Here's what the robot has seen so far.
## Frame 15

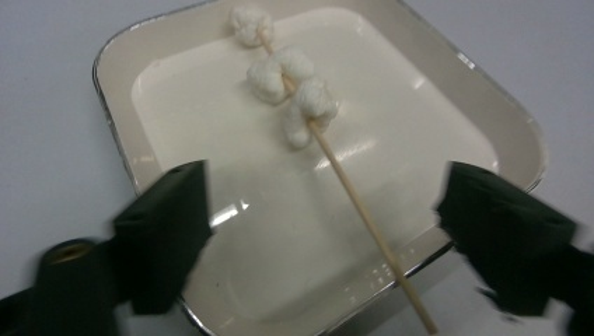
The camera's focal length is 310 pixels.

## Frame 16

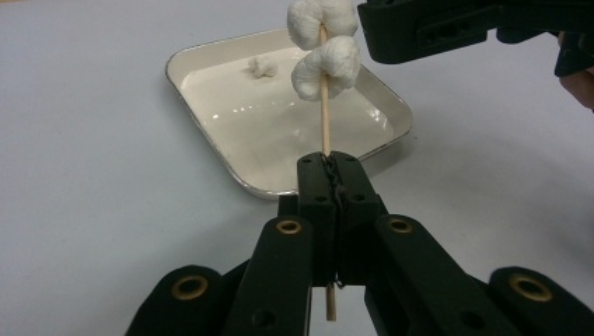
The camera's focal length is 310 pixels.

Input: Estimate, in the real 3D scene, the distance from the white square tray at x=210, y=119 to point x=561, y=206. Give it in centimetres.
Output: 27.1
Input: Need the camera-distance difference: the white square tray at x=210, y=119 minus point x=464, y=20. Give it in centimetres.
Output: 12.3
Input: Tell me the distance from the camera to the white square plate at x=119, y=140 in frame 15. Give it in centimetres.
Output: 11.1
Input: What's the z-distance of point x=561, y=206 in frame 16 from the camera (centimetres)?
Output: 22.9
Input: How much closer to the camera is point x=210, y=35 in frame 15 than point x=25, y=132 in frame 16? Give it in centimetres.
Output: 3.5
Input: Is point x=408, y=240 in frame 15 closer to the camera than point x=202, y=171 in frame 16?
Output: yep
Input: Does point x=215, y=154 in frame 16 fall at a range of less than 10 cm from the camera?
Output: nope
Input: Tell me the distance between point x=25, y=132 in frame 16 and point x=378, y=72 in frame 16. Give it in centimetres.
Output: 28.1
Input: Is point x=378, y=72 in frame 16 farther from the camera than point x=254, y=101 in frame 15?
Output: yep
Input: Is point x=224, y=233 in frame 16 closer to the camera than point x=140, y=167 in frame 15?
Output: nope
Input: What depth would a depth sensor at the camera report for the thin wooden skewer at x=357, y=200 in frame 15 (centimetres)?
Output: 12.2
